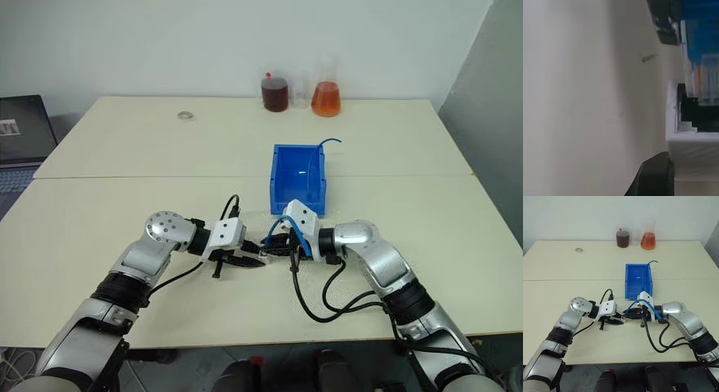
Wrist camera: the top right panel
Which object lies further away from the lens, the white coupler at (707, 130) or the surface at (556, 17)? Reply in plain English.
The surface at (556, 17) is deeper.
camera to the surface at (708, 0) distance pls
In cm, please. Reply in plain English.
Looks like 6.4 centimetres.
what is distance of the surface at (578, 107) to the camera
In cm, please. Reply in plain English.
12.5 centimetres.
At what distance from the camera does the surface at (696, 96) appear? In cm, please. Reply in plain English.
7.6 centimetres or so.
